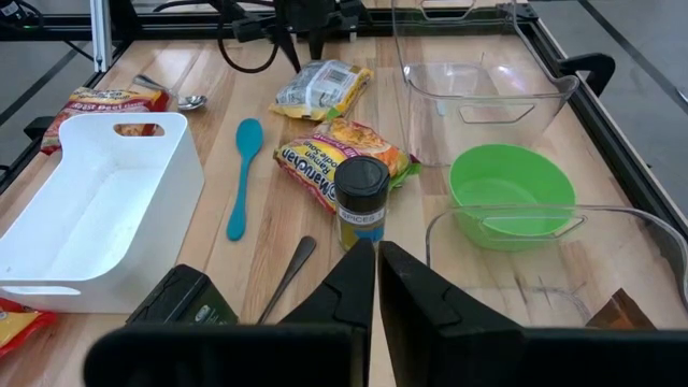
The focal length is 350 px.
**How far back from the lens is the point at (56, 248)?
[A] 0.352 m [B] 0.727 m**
A

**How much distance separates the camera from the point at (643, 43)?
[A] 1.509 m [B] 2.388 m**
B

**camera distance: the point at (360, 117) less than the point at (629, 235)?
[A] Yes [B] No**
B

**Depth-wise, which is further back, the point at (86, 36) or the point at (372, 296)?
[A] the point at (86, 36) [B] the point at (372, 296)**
A

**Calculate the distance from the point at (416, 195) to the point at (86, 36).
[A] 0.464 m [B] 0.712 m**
B

